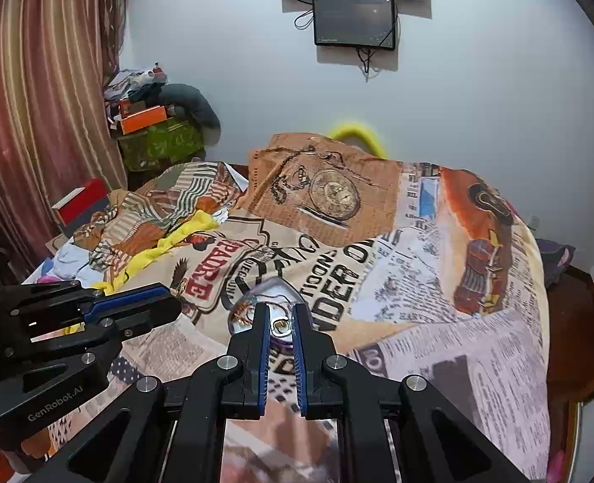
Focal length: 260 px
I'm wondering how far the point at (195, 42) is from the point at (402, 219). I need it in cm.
Just about 163.7 centimetres.
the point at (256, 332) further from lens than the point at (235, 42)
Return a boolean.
false
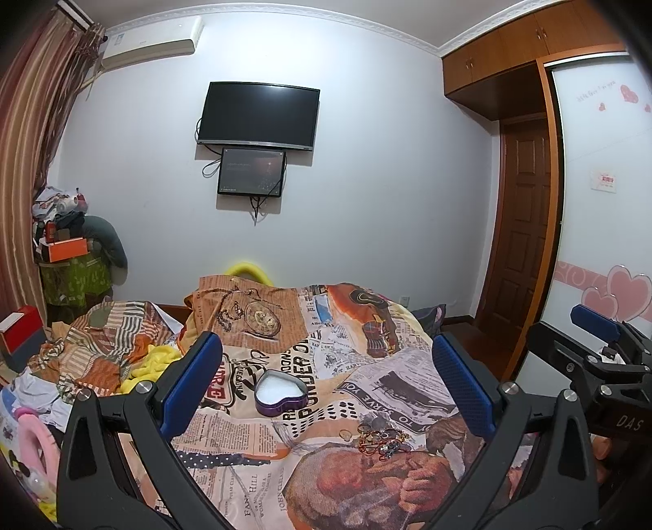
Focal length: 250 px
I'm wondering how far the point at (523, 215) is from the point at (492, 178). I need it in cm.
Just about 52.6 centimetres.
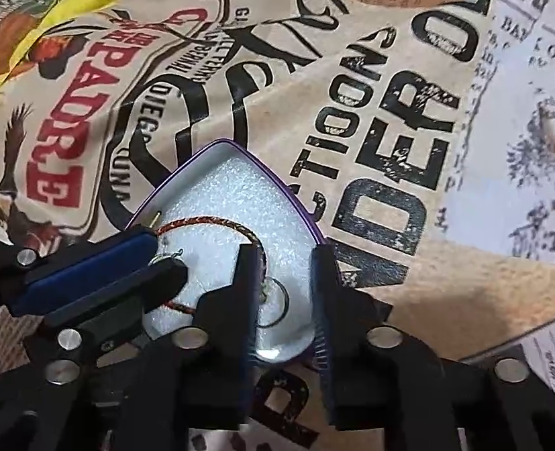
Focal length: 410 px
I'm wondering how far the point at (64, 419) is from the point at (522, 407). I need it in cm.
Just about 8.1 centimetres.
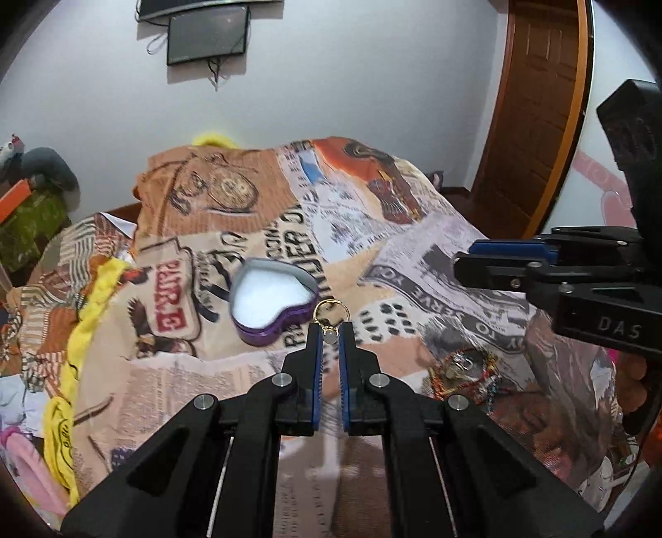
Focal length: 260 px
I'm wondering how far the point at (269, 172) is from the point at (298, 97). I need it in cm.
Just about 81.4 centimetres.
